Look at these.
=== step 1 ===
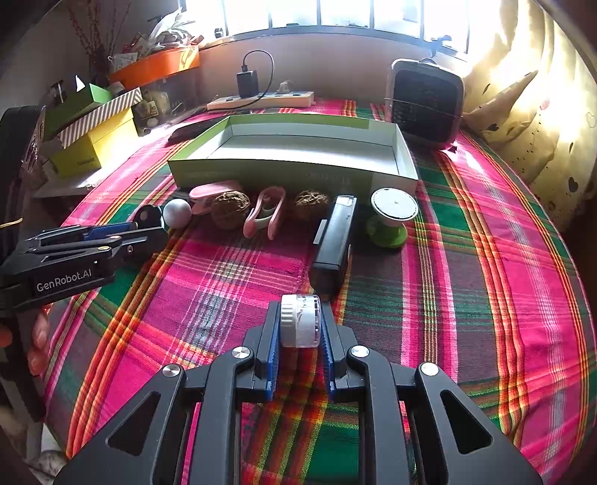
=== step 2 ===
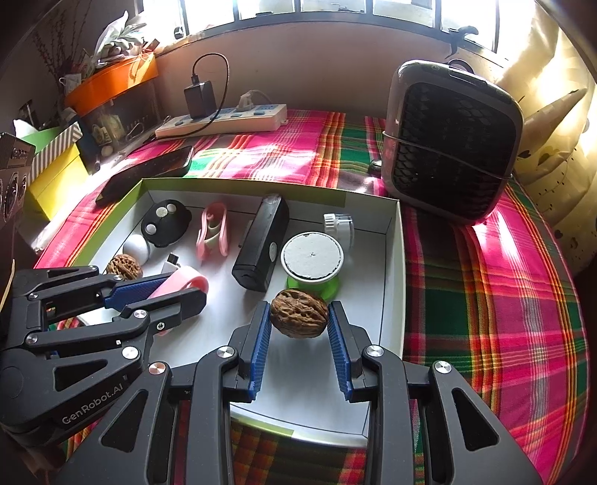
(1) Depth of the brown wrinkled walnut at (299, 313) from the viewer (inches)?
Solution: about 4 inches
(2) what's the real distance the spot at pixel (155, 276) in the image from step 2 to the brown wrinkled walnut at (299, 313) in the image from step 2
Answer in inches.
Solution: about 4 inches
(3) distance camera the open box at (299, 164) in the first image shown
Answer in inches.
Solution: about 7 inches
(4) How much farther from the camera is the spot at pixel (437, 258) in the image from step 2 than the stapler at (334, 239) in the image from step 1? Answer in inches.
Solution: 1 inch
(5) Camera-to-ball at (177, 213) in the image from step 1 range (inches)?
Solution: about 7 inches
